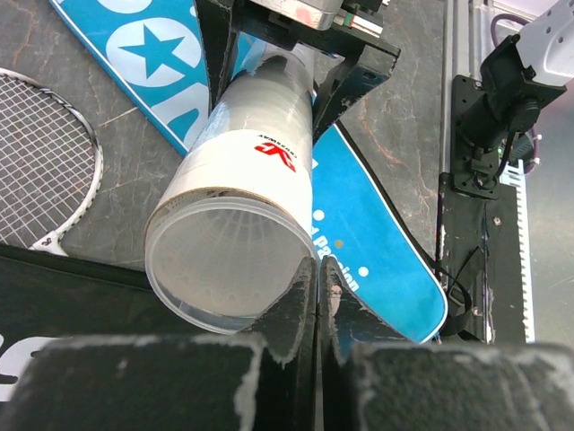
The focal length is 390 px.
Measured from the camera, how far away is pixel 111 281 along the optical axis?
0.357 metres

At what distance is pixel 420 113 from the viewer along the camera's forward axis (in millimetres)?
536

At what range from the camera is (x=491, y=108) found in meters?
0.441

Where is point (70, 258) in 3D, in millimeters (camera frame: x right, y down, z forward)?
(-191, 38, 362)

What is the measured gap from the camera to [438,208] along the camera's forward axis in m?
0.489

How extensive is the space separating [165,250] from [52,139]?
0.346 metres

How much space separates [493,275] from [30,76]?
58.6 cm

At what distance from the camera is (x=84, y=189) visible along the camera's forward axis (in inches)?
16.08

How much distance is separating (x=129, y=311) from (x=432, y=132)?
0.432 meters

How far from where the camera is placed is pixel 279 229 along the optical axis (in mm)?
156

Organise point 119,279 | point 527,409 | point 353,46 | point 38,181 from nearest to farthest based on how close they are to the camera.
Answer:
point 527,409, point 353,46, point 119,279, point 38,181

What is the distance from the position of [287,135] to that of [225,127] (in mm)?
30

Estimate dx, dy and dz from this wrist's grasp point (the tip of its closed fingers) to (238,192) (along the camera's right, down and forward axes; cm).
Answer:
(-3.0, -2.7, -0.6)

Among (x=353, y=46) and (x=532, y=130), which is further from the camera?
(x=532, y=130)

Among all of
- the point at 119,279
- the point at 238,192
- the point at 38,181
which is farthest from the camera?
the point at 38,181

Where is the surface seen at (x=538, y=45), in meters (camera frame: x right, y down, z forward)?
(0.258, -0.175, 0.373)

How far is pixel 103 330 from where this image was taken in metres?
0.337

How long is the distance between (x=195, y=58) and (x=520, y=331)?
508 mm

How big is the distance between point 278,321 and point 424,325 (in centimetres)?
34.3

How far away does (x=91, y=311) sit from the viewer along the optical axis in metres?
0.343

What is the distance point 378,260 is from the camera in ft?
1.328

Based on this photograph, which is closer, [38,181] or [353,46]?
[353,46]

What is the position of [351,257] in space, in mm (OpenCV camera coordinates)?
(69, 44, 407)

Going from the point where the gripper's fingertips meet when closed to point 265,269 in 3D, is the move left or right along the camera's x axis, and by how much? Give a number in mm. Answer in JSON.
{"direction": "left", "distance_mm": 21}

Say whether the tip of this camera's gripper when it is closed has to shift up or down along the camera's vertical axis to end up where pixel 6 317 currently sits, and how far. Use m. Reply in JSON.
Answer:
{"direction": "down", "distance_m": 0.062}

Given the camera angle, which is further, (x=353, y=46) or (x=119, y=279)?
(x=119, y=279)

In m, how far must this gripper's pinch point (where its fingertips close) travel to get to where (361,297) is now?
0.262
